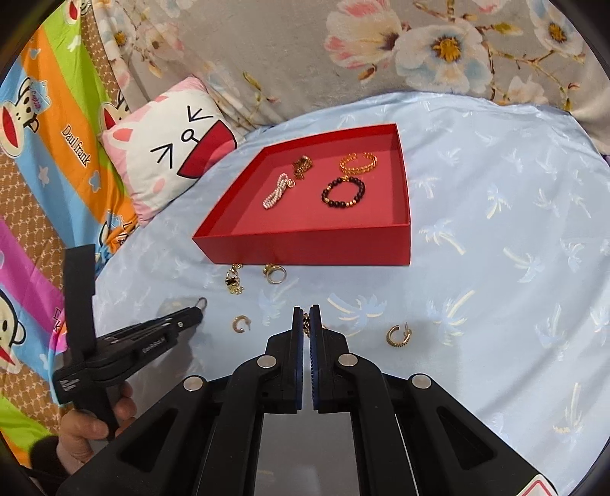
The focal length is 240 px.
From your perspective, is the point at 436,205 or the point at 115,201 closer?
the point at 436,205

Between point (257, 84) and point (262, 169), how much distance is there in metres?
0.31

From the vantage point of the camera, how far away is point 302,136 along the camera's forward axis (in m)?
0.47

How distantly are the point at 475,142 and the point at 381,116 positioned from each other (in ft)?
0.66

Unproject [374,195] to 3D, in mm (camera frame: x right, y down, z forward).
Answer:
(86, -77, 282)

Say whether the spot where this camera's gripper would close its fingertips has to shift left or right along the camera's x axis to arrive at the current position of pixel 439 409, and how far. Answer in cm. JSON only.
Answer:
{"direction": "right", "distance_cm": 4.0}

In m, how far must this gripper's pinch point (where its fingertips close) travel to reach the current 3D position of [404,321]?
0.09

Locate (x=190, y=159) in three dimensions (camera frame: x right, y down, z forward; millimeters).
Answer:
(-293, -246, 512)

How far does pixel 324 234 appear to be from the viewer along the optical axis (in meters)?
0.20

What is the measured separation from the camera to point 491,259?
17.2cm

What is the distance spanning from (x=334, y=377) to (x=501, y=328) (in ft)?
0.51

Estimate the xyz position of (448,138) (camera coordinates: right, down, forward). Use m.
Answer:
(0.235, -0.195, 0.303)

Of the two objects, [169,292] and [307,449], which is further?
[169,292]

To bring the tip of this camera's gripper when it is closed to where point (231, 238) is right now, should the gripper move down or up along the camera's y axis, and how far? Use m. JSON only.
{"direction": "up", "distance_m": 0.056}

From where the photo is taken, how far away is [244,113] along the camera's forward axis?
589 millimetres

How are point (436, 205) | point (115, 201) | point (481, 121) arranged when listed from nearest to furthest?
point (436, 205) → point (481, 121) → point (115, 201)

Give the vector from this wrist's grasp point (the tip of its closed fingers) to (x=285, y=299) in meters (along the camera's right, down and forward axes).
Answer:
(-0.021, 0.005, 0.096)

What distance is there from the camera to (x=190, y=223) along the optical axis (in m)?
0.41

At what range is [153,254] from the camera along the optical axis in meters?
0.39

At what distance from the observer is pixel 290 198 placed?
34.2cm

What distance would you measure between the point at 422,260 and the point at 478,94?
1.593 ft

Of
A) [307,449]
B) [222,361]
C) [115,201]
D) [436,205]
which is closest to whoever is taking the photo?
[307,449]

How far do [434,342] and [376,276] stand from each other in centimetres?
8.1

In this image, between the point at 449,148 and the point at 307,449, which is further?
the point at 449,148

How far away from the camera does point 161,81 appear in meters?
0.50

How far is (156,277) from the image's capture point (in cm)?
33.1

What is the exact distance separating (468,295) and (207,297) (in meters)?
0.27
